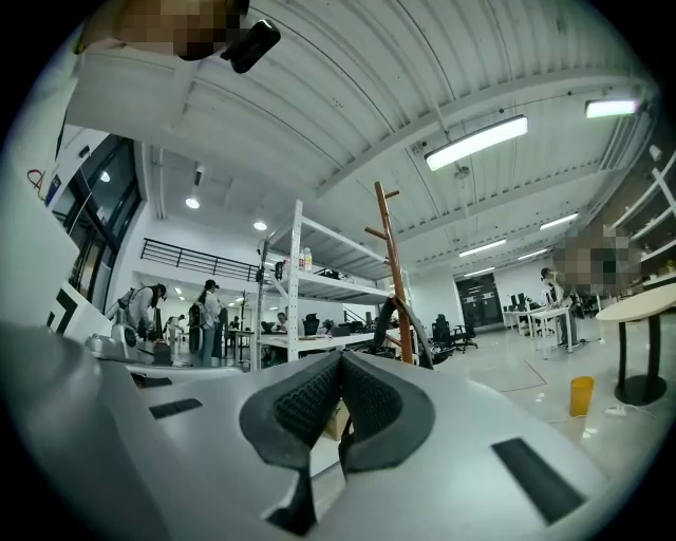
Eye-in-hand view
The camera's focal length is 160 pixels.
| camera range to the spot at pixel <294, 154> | 5.0 ft. |
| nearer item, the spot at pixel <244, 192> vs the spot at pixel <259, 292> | The spot at pixel <259, 292>. |
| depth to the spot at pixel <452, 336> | 13.2 ft. |
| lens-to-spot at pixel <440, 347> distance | 7.5 ft. |
